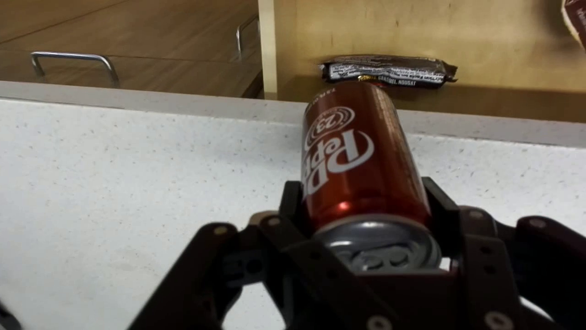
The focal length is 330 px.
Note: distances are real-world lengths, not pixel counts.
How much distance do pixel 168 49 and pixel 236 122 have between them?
30.3 centimetres

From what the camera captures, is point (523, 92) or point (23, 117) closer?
point (23, 117)

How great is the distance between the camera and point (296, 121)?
0.25 m

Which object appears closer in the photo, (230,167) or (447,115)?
(447,115)

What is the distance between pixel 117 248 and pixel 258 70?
266mm

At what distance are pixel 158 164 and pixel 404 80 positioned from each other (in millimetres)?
249

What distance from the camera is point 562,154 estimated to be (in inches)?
8.61

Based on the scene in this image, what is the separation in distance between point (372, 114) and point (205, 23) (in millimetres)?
538

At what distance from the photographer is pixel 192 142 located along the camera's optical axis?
0.890 ft

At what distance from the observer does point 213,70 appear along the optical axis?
1.364ft

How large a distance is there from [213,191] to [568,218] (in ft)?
0.92

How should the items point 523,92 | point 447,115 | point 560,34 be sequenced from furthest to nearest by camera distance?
point 523,92, point 560,34, point 447,115

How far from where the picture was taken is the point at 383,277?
9.2 centimetres

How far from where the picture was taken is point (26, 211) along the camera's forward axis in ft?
1.23

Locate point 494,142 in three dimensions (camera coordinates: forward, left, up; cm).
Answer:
(22.3, -13.3, 1.2)

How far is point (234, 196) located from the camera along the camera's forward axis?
29.9cm

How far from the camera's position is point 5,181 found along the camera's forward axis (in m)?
0.35

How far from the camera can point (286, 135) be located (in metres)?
0.25

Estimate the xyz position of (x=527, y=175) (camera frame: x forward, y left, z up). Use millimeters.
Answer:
(232, -161, -10)

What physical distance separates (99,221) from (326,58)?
11.94 inches

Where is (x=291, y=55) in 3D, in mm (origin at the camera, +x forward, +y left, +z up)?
(344, 5, 109)

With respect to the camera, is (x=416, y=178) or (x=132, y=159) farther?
(x=132, y=159)

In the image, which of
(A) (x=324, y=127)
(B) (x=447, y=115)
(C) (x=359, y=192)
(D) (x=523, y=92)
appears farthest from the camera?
(D) (x=523, y=92)
